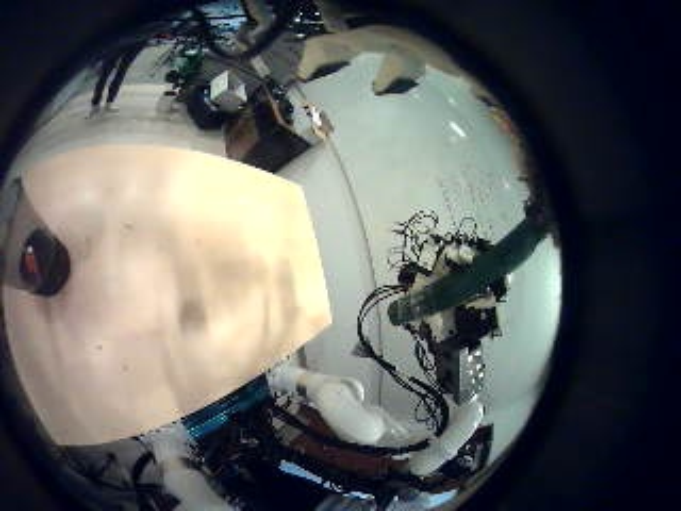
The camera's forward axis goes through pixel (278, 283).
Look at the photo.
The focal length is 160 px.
Input: Check which of the surface at (318, 190) and the surface at (198, 254) is farther from the camera.
Output: the surface at (318, 190)
Input: How far back from the lens is the surface at (356, 175)?
Output: 95 cm
Input: Quick one: depth of the surface at (188, 177)?
Output: 37 cm
Input: closer to camera: the surface at (294, 337) or the surface at (279, 141)?
Output: the surface at (294, 337)
Input: How much distance separates the camera from the surface at (418, 307)?
Output: 14 cm
